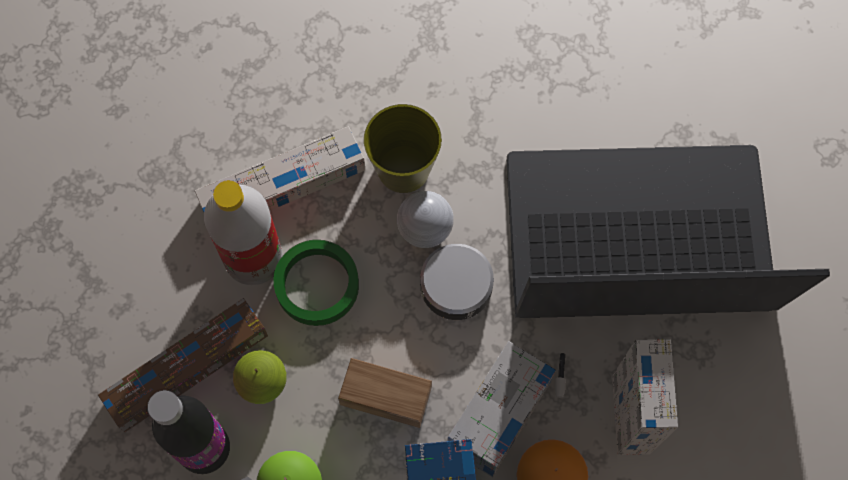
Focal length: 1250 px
distance from camera to the box at (502,406)? Approx. 1.35 metres.
depth from camera for the ball at (425,219) Approx. 1.43 metres.
Depth estimate for the can at (456,281), please. Approx. 1.43 metres.
Has point (158,47) got more than 3 metres of space between it and the camera? (yes/no) No.
Check the photo: how much farther is point (738,141) than point (250,195)? Approx. 0.21 metres.
What's the camera's distance to point (113,122)? Approx. 1.54 metres.
Straight-line distance, the can at (456,281) to the ball at (425,219)? Approx. 0.08 metres.
How far does point (351,408) lie from the point of view of this shot? Approx. 1.42 metres.
